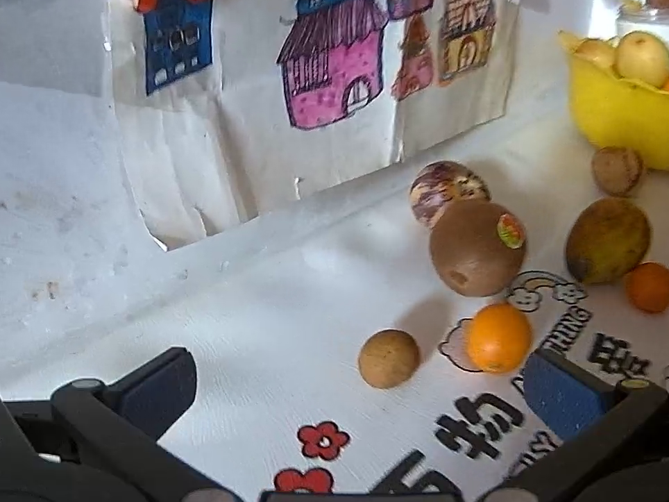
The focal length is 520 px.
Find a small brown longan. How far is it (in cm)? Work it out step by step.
Pixel: (388, 358)
Edge pixels: (360, 374), (417, 343)
Size in the image = √((417 - 360)² + (374 - 343)²) = 65 px
True size ≈ 3.0 cm
Distance = focal length · true size / size in the image = 520 · 3.0 / 65 = 24.0 cm
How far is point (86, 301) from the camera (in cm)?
23.7
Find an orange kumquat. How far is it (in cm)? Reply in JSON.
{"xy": [500, 337], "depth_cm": 23.9}
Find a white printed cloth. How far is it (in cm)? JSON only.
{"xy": [244, 323], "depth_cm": 26.6}
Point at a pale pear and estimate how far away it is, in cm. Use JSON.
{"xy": [642, 57], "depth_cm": 38.0}
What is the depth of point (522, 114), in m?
0.521
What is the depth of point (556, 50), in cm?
52.3
